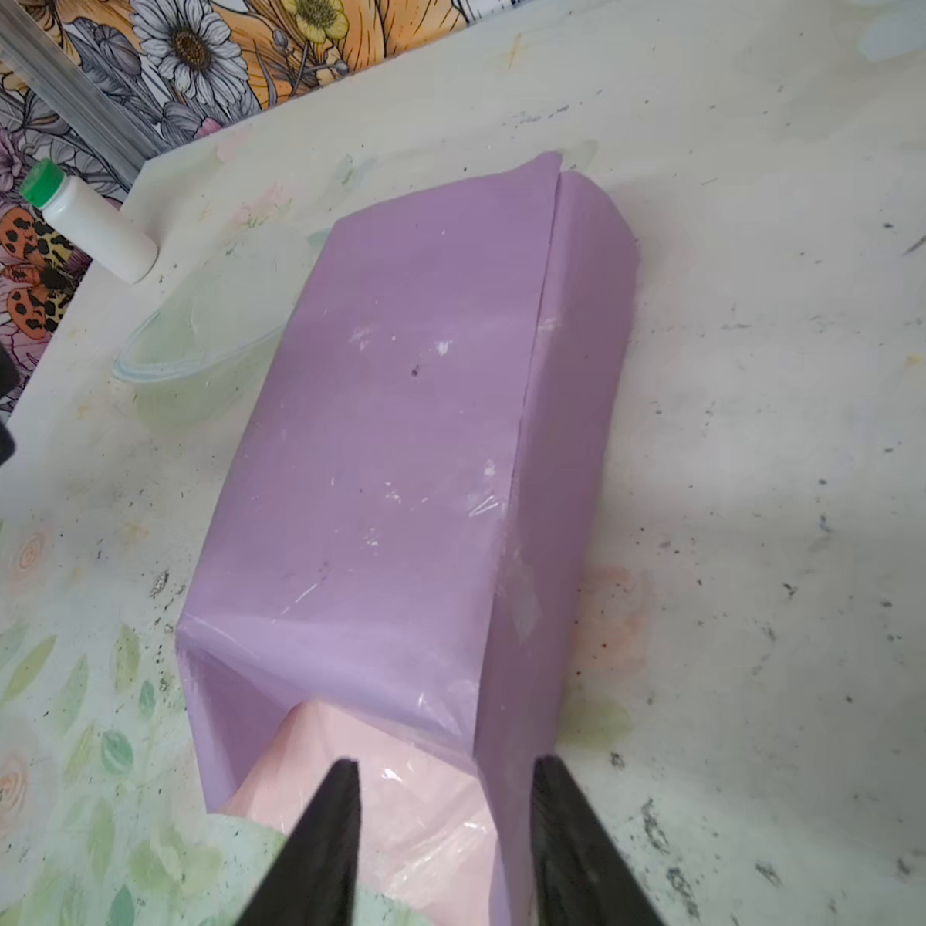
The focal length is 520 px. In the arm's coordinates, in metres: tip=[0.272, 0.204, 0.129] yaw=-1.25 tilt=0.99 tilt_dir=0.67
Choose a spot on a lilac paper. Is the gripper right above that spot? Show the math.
Lilac paper: at (383, 586)
Spot straight below the gripper: (591, 767)
Gap right in the picture ≈ -0.043 m
Gap up in the picture ≈ 0.051 m
Picture right, in the arm's axes = (cos(yaw), sin(yaw)) = (cos(-1.25), sin(-1.25)) = (0.315, -0.949)
Picture up, in the arm's axes = (-sin(yaw), cos(yaw)) = (0.949, 0.315)
Move = gap right · picture right + gap up · picture up = -0.043 · (0.315, -0.949) + 0.051 · (0.949, 0.315) = (0.035, 0.057) m
Target = tip + move = (0.272, 0.204) + (0.035, 0.057) = (0.307, 0.261) m
Distance to move = √(0.035² + 0.057²) = 0.067 m
Lined up (within 0.02 m)? 0.067 ≥ 0.02, so no
